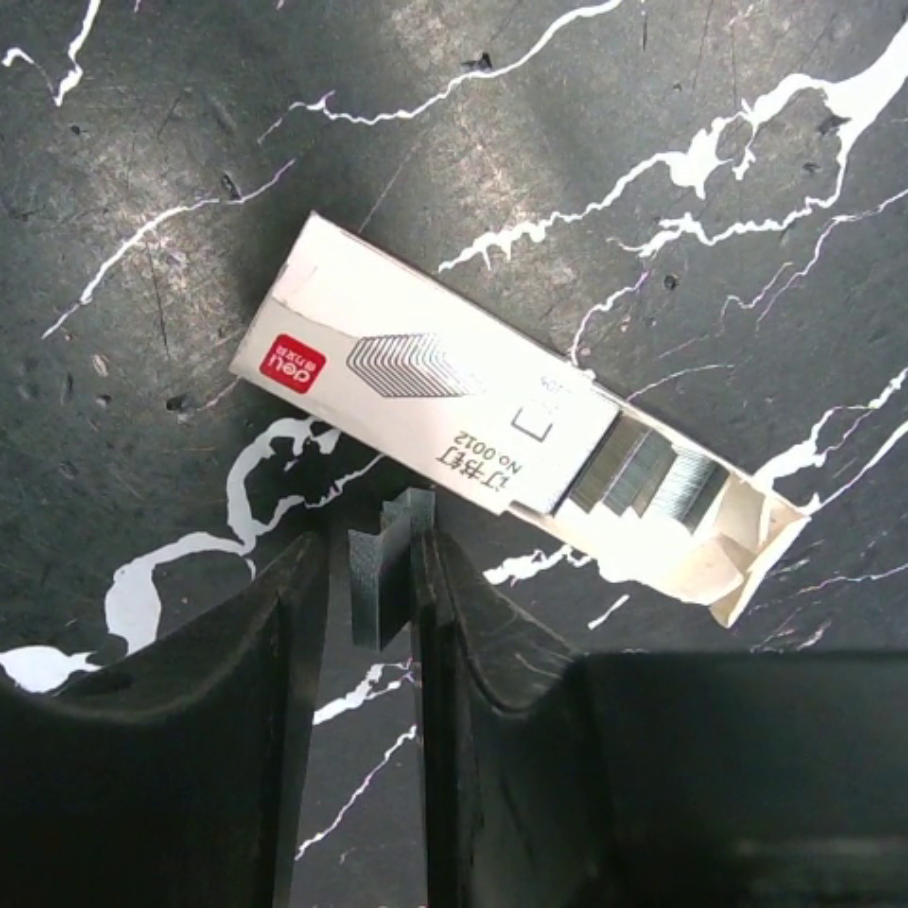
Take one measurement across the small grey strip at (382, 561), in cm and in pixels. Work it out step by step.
Real size ≈ 3.0 cm
Opposite edges: (362, 645), (399, 494)
Size in the image = sqrt((399 - 362)^2 + (645 - 494)^2) = 155 px
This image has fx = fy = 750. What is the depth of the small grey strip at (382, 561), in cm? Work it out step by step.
Distance = focal length * real size / size in the image = 750 * 3.0 / 155 = 14.5 cm
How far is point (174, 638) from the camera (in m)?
0.089
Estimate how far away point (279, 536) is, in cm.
15.2
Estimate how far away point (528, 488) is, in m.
0.139
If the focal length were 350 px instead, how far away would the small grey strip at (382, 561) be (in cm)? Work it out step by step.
Distance = focal length * real size / size in the image = 350 * 3.0 / 155 = 6.8 cm
